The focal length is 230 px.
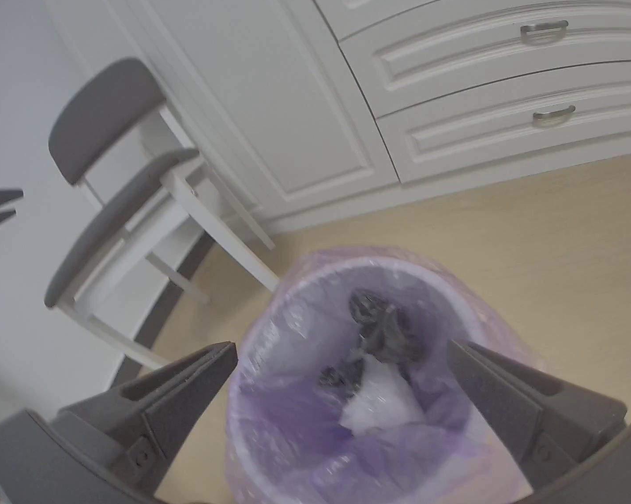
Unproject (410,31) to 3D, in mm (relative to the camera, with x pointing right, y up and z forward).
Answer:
(165, 397, 280)

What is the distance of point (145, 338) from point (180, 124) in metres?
0.84

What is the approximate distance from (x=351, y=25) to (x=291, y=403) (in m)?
0.59

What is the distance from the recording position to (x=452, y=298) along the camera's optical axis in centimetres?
15.6

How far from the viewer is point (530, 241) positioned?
1.112 ft

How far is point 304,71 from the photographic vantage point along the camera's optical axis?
0.40m

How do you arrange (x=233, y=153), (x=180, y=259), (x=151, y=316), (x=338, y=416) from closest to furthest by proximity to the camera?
(x=338, y=416) < (x=233, y=153) < (x=151, y=316) < (x=180, y=259)

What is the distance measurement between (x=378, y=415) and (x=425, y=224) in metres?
0.45

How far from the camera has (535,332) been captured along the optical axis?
25.6cm

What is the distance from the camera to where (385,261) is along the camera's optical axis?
0.21 metres

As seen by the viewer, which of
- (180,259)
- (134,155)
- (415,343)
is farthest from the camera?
(180,259)

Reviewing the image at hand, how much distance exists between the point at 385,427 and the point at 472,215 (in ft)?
1.56

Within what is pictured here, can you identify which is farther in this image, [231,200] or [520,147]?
[231,200]

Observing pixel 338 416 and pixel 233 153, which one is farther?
pixel 233 153

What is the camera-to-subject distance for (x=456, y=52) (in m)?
0.28

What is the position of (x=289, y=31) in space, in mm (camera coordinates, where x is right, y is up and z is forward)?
(-62, 436, 335)

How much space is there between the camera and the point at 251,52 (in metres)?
0.39

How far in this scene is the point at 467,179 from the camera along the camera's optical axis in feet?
1.60

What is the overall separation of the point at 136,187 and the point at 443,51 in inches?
21.98

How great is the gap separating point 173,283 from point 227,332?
514 millimetres

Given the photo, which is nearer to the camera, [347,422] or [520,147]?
[347,422]

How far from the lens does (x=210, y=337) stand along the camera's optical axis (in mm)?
684

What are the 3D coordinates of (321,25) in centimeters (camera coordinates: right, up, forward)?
(0.0, 42.9, 31.5)
